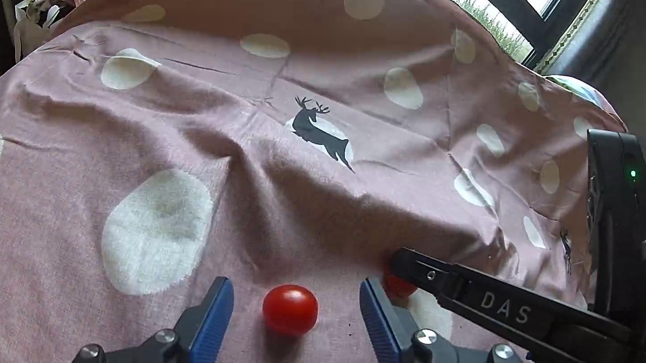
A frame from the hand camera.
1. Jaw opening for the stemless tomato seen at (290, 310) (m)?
Looks like 0.028 metres.
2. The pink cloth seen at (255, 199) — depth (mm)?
Close to 148 millimetres.
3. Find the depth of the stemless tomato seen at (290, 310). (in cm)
12.6 centimetres from the camera.
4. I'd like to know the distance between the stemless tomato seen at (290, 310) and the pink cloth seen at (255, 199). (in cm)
Looks like 6.2 centimetres.
